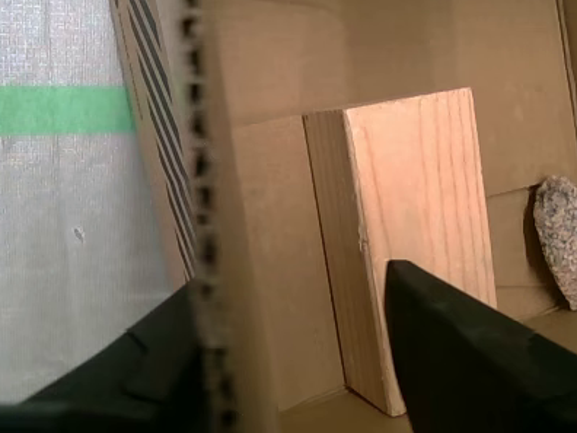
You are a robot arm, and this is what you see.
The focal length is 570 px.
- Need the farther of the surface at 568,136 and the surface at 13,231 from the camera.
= surface at 568,136
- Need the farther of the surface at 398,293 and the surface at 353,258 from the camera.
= surface at 353,258
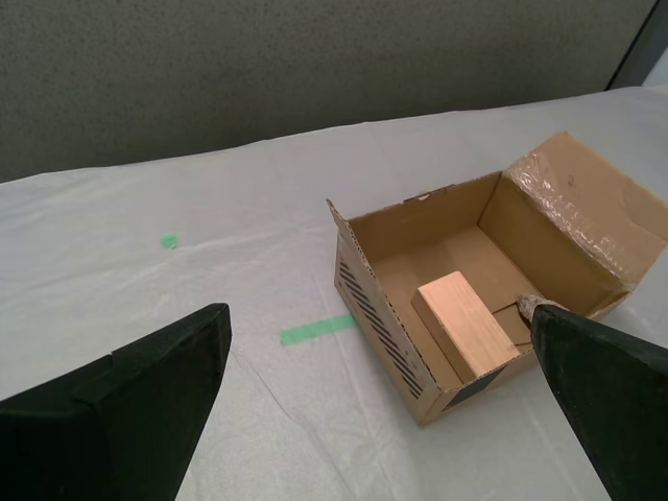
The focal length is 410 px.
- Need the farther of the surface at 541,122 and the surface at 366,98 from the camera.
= surface at 366,98
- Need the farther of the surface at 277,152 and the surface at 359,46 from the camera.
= surface at 359,46
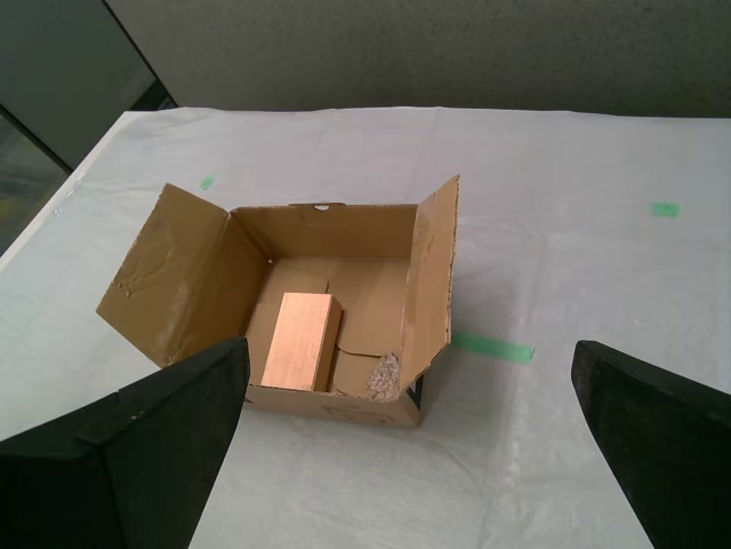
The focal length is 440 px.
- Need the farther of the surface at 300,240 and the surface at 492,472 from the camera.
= surface at 300,240
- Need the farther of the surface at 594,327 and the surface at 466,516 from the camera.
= surface at 594,327
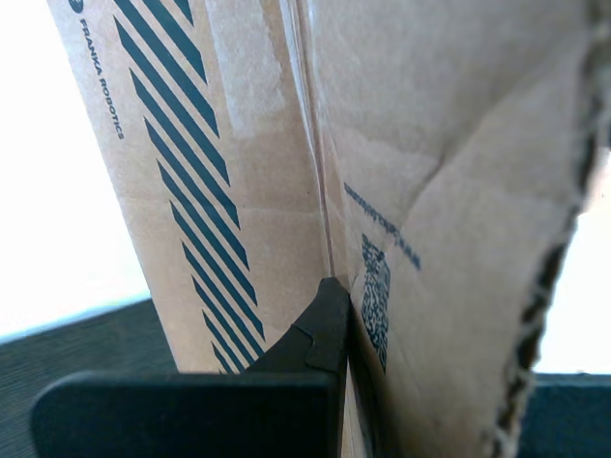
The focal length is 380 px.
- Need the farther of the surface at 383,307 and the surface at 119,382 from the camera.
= surface at 383,307
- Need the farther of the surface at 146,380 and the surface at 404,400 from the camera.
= surface at 404,400
